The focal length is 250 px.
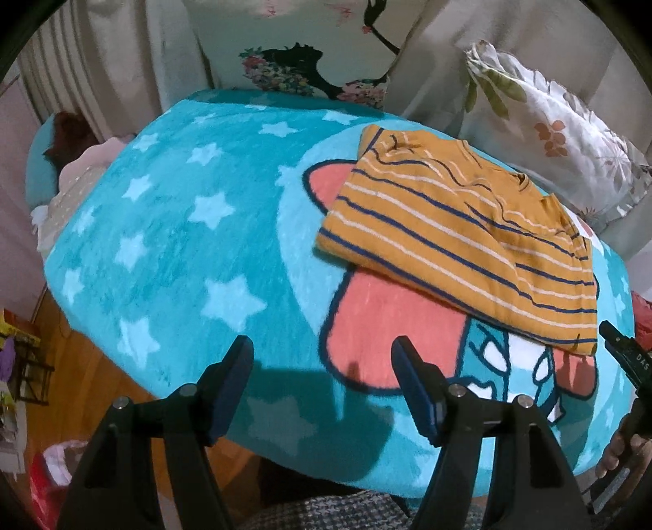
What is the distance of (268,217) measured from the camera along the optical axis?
0.257 m

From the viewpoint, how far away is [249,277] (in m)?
0.227

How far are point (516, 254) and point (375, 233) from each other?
0.567ft

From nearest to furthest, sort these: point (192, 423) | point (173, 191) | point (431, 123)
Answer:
point (192, 423), point (173, 191), point (431, 123)

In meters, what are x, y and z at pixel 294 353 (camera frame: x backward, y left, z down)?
(-0.199, 0.024, 0.067)

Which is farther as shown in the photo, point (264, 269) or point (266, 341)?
point (264, 269)

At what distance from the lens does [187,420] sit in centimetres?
5.8

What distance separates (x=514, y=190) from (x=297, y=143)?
0.345m

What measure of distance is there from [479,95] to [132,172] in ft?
1.872

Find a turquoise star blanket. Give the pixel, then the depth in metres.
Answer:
(183, 228), 0.247 metres

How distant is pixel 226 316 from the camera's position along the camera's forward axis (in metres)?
0.210

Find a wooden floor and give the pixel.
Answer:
(82,384)

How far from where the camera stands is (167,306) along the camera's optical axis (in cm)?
20.9

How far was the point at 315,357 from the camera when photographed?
0.652 feet

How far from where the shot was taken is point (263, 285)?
22.4 cm

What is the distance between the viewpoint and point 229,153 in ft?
0.989

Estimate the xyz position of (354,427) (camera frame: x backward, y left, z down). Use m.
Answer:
(-0.174, -0.026, 0.124)

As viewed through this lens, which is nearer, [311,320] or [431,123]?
[311,320]

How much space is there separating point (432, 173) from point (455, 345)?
174 mm
